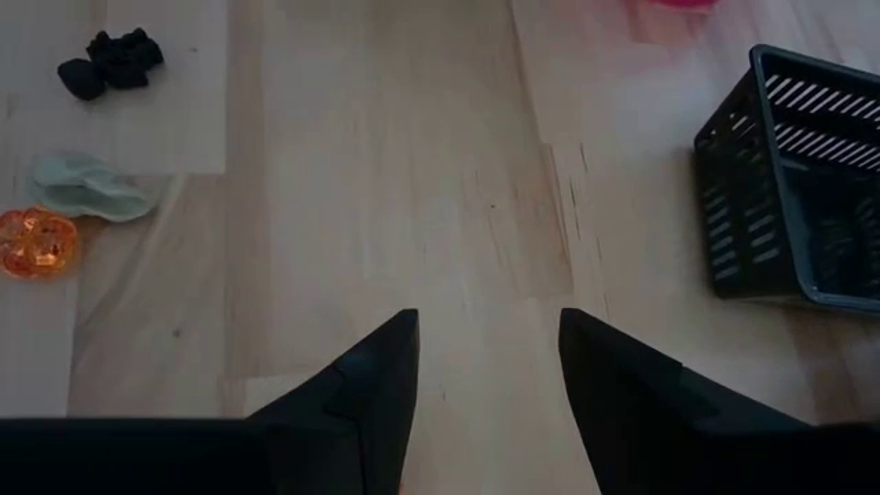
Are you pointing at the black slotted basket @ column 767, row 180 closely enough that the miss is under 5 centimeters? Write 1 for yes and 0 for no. 0
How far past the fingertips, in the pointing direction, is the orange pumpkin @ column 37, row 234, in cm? Something like 4.1 centimeters.
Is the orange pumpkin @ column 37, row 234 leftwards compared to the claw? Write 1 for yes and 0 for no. 1
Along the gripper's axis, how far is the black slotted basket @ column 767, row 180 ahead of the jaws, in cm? The black slotted basket @ column 767, row 180 is 7.9 centimeters ahead.
